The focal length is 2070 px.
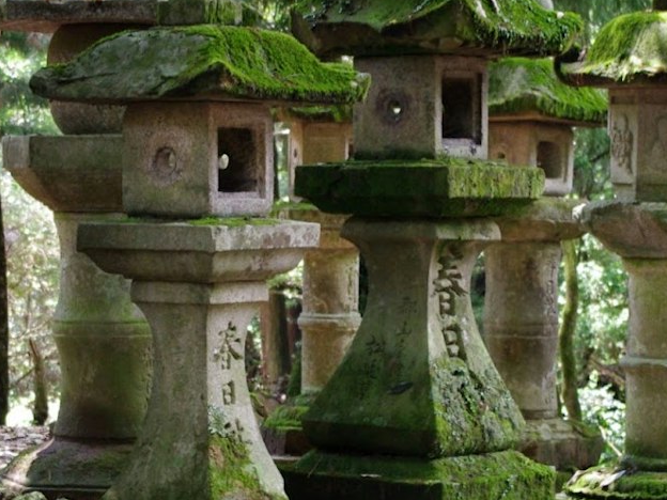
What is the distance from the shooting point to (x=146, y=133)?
591 centimetres

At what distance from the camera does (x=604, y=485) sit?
305 inches

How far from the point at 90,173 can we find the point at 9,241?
14053 mm

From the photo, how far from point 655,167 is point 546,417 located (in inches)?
70.4

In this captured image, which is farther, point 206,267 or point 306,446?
point 306,446

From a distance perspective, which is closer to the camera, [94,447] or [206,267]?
[206,267]

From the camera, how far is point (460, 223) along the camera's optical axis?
6737 millimetres

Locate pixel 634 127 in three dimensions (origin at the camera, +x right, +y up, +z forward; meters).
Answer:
(1.15, 0.47, 7.93)

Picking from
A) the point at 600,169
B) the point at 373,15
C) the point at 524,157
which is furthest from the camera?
the point at 600,169

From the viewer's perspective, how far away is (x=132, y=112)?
19.5ft

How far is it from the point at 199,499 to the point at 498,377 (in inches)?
59.3

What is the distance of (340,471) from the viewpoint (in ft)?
21.8

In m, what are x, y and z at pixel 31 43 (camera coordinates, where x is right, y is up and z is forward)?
(-2.41, 1.65, 16.63)

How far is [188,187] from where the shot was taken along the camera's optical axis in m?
5.82

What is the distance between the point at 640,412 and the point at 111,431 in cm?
201

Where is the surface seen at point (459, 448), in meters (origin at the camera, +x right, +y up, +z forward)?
(0.40, -0.63, 6.57)

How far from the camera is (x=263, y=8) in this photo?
13.7 m

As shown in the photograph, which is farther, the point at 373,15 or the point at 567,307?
the point at 567,307

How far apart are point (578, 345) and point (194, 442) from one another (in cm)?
1393

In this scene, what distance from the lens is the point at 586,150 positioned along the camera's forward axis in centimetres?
1675

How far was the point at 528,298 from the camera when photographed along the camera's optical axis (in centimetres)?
902

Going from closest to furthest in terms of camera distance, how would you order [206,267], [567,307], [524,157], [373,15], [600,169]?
[206,267], [373,15], [524,157], [567,307], [600,169]

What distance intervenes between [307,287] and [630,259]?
1970mm
